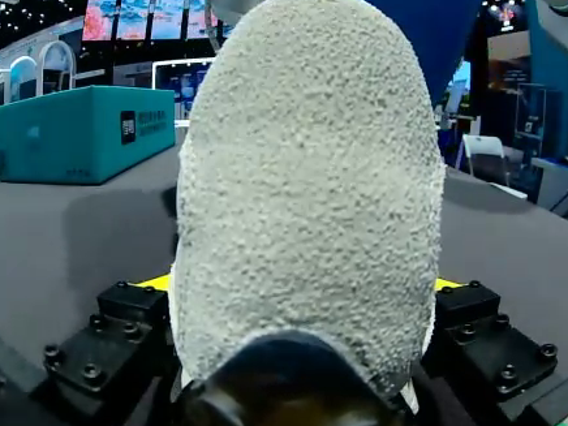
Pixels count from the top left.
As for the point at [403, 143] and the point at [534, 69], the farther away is the point at [534, 69].
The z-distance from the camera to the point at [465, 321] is 7 cm.
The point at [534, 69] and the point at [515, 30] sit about 179 cm from each other.
